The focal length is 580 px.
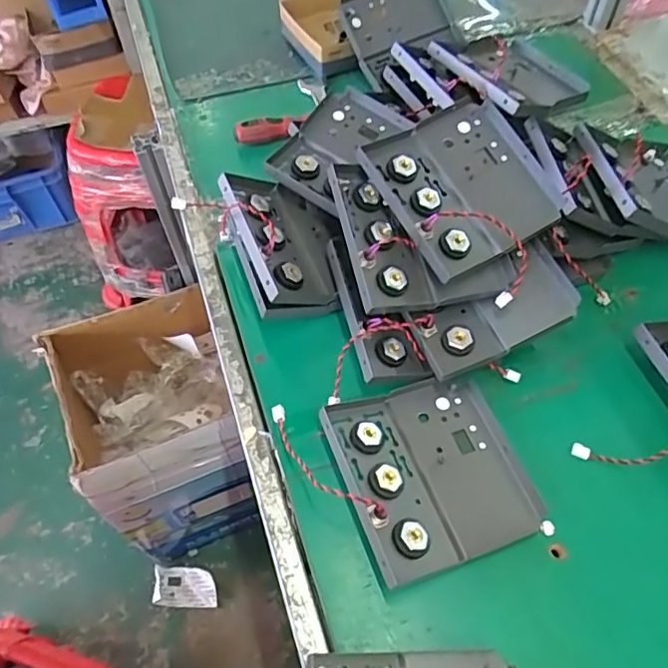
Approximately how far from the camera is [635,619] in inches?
17.89

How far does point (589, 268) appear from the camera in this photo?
62.0cm

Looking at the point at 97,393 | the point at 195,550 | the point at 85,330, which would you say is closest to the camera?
the point at 85,330

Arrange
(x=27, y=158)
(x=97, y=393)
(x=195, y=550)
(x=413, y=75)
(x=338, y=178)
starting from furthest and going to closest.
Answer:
1. (x=27, y=158)
2. (x=195, y=550)
3. (x=97, y=393)
4. (x=413, y=75)
5. (x=338, y=178)

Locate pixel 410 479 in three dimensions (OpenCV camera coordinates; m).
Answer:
(0.066, 0.126, 0.505)

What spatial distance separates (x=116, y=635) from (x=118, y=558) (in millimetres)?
155

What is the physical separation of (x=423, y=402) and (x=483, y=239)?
16.3cm

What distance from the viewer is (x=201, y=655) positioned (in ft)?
3.67

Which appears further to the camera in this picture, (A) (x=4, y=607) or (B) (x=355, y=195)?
(A) (x=4, y=607)

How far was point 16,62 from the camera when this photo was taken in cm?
136.0

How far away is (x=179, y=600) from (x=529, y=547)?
0.90m

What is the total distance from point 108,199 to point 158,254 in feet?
1.65

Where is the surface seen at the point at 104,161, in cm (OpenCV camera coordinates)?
(-46.6, -35.1, 118.4)

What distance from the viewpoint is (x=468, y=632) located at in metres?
0.46

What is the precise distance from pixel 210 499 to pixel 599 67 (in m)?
0.94

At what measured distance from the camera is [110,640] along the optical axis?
1.12 meters

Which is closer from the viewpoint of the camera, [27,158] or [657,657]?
[657,657]

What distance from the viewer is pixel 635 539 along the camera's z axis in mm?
483

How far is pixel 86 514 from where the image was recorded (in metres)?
1.25

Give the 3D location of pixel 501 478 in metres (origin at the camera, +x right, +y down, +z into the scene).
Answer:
(0.146, 0.125, 0.507)

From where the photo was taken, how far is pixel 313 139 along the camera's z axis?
0.67m

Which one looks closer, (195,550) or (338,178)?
(338,178)

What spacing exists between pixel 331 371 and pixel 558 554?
0.25m
